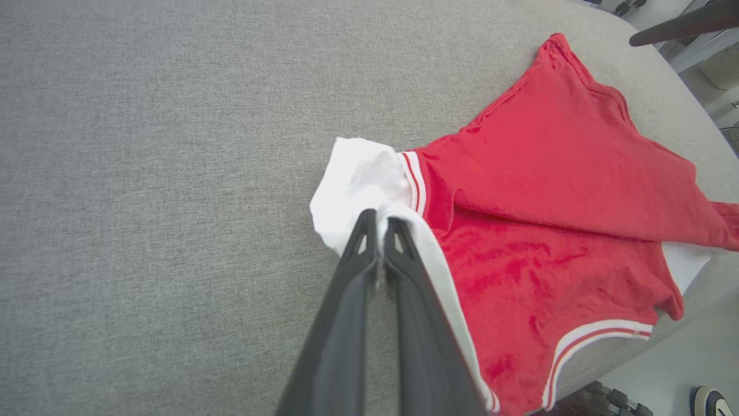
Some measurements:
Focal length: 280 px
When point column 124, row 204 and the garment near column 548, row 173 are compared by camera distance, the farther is the garment near column 548, row 173.
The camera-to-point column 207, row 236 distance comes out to 0.162 m.
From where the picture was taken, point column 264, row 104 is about 0.201 m away.
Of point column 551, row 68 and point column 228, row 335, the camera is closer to point column 228, row 335.
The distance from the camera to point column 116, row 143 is 0.166 m.
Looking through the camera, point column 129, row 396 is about 0.132 m away.
